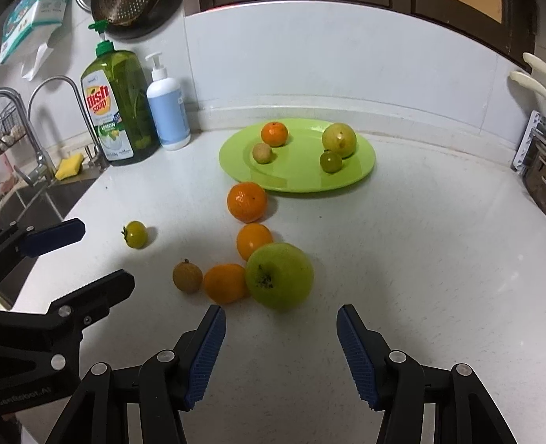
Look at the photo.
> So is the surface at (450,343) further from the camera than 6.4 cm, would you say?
Yes
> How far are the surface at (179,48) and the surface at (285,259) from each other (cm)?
43.9 cm
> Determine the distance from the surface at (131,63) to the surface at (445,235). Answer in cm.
52.7 cm
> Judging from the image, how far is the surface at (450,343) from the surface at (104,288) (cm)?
24.7 cm
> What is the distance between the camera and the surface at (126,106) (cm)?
32.1 cm
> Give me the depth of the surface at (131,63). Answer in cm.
29.3 cm
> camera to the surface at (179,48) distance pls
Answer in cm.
34.5 cm
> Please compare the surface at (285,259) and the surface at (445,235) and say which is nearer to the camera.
The surface at (285,259)
